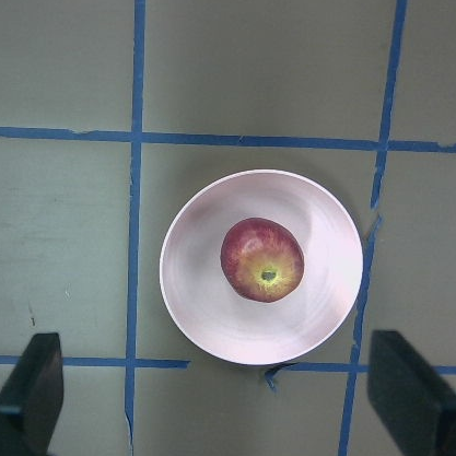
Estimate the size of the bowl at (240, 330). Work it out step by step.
Actual size ≈ 19.4 cm
Edge pixels: (160, 267), (362, 267)
Apparent size = 362 - 160 = 202 px
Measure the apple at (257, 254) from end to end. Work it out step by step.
Actual size ≈ 7.5 cm
Edge pixels: (236, 225), (286, 294)
Apparent size = √((286 - 236)² + (294 - 225)²) = 85 px
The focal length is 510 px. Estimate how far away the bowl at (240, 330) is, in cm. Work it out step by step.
Distance = focal length · actual size / apparent size = 510 · 19.4 / 202 = 49.0 cm
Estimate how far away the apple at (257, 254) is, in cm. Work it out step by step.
Distance = focal length · actual size / apparent size = 510 · 7.5 / 85 = 45.0 cm
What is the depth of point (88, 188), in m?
0.50
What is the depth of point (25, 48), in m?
0.47
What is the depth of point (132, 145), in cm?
48.8
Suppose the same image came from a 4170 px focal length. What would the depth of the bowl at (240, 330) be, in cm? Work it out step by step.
Distance = focal length · actual size / apparent size = 4170 · 19.4 / 202 = 400.5 cm
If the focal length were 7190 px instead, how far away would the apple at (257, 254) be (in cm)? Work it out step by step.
Distance = focal length · actual size / apparent size = 7190 · 7.5 / 85 = 634.4 cm
